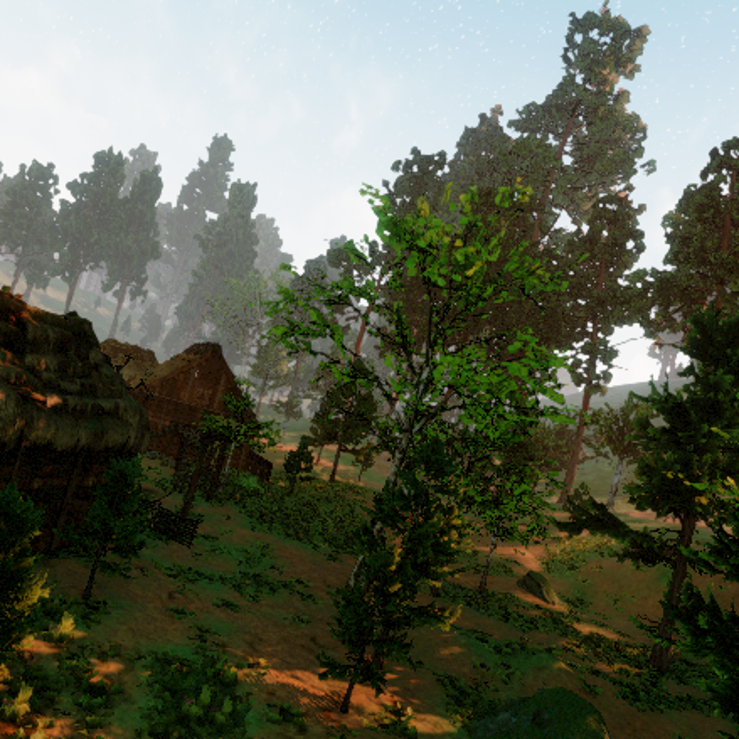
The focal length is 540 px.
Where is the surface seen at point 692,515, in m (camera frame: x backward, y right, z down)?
(-21.00, 12.00, 5.60)

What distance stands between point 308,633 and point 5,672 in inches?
314

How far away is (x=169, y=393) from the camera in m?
35.1

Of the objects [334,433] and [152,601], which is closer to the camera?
[152,601]

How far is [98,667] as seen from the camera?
982 cm

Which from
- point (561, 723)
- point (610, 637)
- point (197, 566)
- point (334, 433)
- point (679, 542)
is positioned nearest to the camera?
point (561, 723)

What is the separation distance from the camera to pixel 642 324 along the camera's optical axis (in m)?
47.8

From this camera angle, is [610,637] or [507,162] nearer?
[610,637]

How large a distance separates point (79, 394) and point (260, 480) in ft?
59.0

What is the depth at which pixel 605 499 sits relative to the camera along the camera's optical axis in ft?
184

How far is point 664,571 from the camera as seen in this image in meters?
28.1

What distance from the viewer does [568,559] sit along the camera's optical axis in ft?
103

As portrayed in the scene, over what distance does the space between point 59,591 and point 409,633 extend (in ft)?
33.3

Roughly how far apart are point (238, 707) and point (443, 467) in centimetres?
740

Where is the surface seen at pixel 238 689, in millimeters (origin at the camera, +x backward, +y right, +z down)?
(-10687, -2792, 6772)

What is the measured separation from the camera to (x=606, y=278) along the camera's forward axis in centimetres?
5440

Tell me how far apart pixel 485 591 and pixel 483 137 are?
74756 mm

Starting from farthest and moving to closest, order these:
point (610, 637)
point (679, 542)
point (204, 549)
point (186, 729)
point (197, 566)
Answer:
1. point (610, 637)
2. point (679, 542)
3. point (204, 549)
4. point (197, 566)
5. point (186, 729)

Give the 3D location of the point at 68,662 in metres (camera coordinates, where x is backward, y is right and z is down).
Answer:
(-9.63, -5.90, 5.73)

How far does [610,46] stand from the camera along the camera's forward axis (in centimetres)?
7389

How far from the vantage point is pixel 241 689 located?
1072cm

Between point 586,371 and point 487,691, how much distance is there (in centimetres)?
3822
